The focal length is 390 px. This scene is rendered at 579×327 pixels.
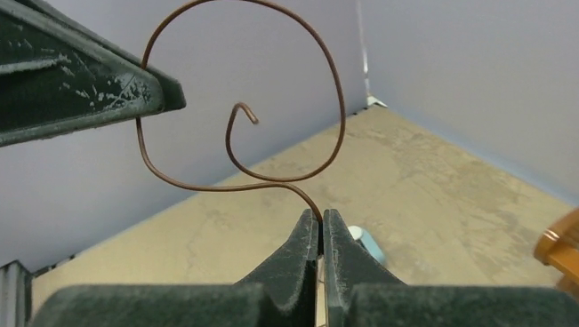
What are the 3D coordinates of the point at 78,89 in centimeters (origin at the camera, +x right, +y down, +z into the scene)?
(-7.2, -2.5, 13.9)

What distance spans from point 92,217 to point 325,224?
67.7 cm

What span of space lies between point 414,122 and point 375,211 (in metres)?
0.258

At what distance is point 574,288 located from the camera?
14.47 inches

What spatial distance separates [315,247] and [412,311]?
0.233 ft

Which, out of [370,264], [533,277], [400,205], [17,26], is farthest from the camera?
[400,205]

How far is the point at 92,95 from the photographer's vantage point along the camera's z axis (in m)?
0.140

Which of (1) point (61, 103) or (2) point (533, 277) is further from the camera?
(2) point (533, 277)

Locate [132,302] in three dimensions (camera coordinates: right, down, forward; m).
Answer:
(-0.014, 0.012, 0.034)

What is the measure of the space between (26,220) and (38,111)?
61.7 centimetres

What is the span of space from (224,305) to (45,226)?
0.748m

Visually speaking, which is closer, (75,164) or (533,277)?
(533,277)

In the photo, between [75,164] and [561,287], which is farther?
[75,164]

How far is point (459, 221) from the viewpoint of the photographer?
0.532m

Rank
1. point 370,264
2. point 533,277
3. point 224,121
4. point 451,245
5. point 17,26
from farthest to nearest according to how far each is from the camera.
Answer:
1. point 224,121
2. point 451,245
3. point 533,277
4. point 17,26
5. point 370,264

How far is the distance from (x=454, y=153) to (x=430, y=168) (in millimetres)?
59

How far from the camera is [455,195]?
573 mm

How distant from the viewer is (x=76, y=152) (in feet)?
2.089

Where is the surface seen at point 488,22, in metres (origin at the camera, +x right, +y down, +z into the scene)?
(0.277, -0.196, 0.517)

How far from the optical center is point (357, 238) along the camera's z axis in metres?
0.517

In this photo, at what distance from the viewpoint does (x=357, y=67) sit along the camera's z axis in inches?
32.92

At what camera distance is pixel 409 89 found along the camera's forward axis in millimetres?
735

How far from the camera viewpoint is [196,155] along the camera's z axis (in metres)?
0.740
